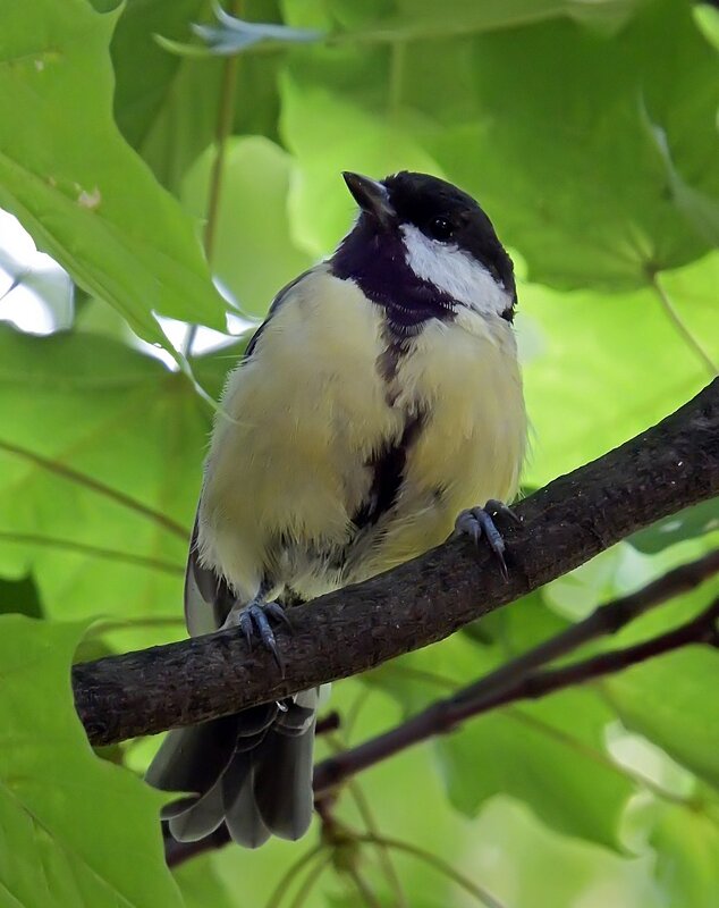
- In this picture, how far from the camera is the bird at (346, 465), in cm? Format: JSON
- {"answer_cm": 37.5}
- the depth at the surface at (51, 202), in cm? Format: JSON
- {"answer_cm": 27.5}
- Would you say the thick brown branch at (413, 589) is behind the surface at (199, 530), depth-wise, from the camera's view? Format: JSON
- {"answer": false}
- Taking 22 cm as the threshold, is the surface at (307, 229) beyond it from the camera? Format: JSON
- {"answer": true}
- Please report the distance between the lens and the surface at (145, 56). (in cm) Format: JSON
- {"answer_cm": 37.8}
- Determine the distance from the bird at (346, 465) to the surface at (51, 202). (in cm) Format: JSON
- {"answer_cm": 11.4}
